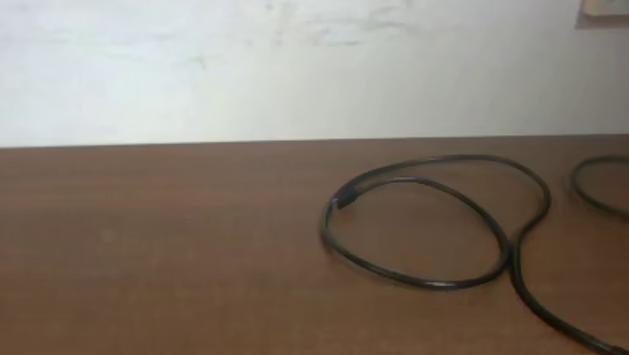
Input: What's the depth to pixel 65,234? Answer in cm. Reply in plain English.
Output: Close to 45.2 centimetres.
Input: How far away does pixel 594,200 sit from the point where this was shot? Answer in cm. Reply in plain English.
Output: It's 50.1 centimetres away.
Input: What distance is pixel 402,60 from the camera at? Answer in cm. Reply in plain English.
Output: Pixel 402,60 sits about 59.6 centimetres away.
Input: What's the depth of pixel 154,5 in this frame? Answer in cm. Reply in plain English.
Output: That's 55.5 centimetres.
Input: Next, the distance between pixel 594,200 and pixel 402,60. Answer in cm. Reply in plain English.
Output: The distance is about 24.5 centimetres.
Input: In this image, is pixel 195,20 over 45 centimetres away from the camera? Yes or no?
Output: yes
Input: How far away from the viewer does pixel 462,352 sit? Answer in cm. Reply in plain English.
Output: 33.0 centimetres, roughly.
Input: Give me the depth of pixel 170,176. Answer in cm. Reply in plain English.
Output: Estimated at 55.2 centimetres.
